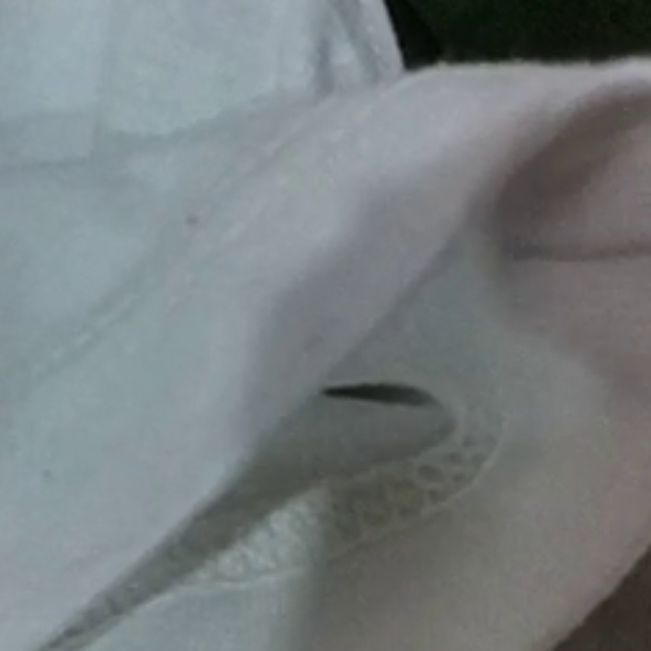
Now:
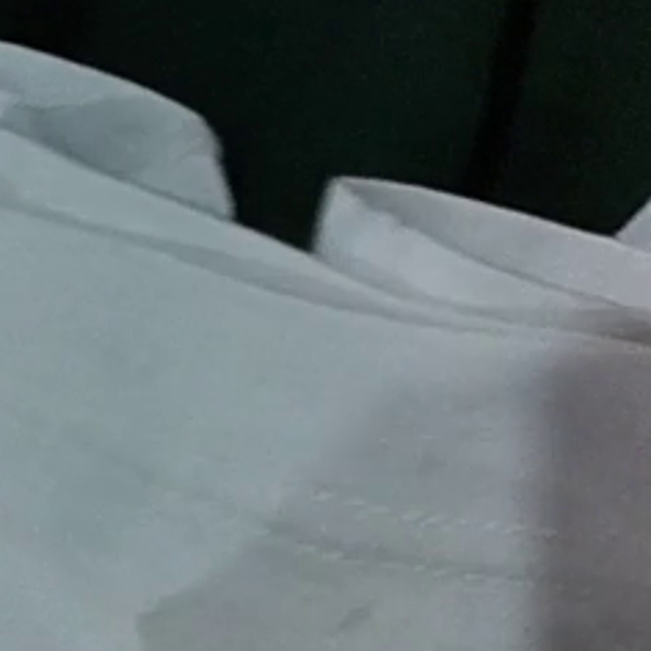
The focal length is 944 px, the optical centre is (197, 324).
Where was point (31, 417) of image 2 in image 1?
moved
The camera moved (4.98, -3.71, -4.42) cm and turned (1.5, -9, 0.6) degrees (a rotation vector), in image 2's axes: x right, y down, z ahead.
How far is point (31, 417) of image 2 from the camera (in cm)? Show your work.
Same point in image 1: it moved, so can't triangulate
Depth by eye ≈ 11.8 cm
